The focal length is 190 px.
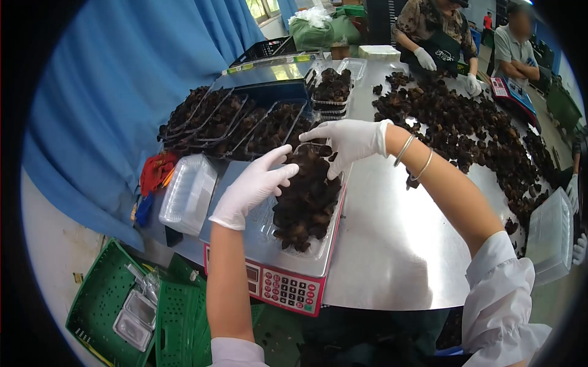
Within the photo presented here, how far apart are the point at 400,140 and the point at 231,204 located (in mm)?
234

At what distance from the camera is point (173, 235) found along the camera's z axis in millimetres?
512

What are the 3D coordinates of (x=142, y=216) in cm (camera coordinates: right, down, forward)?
(-74.5, 13.5, 59.4)

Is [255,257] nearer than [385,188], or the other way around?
[255,257]

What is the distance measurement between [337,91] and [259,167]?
46.4 cm

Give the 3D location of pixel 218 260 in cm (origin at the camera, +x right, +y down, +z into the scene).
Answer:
(-11.9, 9.8, 21.6)

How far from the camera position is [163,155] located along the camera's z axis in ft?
2.297

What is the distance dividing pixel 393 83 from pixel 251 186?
30.36 inches

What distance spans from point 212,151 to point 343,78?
563 mm

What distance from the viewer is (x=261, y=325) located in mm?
1025

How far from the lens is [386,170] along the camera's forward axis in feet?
1.569

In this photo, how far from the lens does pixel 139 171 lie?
0.675m

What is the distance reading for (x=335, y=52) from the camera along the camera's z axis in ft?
5.890

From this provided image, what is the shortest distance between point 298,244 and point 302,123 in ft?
1.276

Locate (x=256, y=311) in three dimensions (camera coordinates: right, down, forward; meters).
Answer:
(-0.335, 0.818, 1.005)

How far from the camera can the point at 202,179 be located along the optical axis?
50.1 cm

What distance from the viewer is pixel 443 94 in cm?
56.7

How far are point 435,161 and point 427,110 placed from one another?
0.485 meters

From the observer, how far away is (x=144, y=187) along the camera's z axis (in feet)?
2.123
